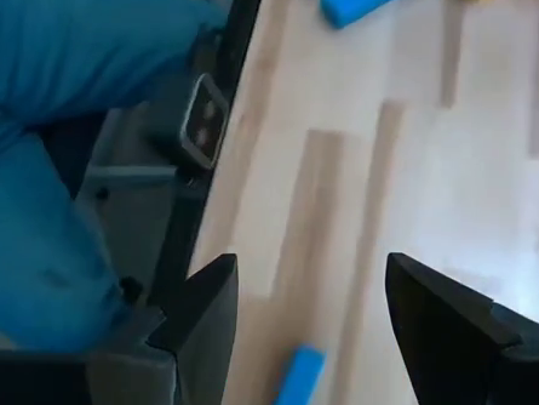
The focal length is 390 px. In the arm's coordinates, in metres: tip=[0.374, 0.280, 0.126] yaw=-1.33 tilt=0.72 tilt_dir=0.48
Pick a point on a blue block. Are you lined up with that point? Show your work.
Blue block: at (296, 384)
Going straight down, the gripper lands at: (335, 308)
Gap right in the image ≈ -0.019 m
Gap up in the image ≈ -0.039 m
Image right, in the arm's axes = (cos(yaw), sin(yaw)) = (cos(-1.33), sin(-1.33)) = (0.238, -0.971)
Image up, in the arm's axes = (-sin(yaw), cos(yaw)) = (0.971, 0.238)
Move = gap right × image right + gap up × image up = -0.019 × (0.238, -0.971) + (-0.039) × (0.971, 0.238) = (-0.042, 0.009) m
Goal = tip + move = (0.374, 0.280) + (-0.042, 0.009) = (0.332, 0.289) m
Distance to move = √((-0.042)² + 0.009²) = 0.043 m
Lined up (within 0.02 m)? 0.043 ≥ 0.02, so no
